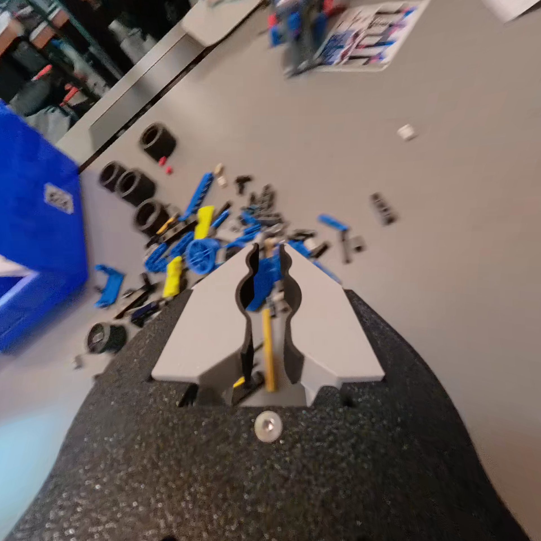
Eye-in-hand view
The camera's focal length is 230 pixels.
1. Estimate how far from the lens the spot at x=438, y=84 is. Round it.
18 cm
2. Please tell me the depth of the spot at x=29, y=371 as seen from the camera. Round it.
27 cm
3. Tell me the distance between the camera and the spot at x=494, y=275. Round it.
13 cm
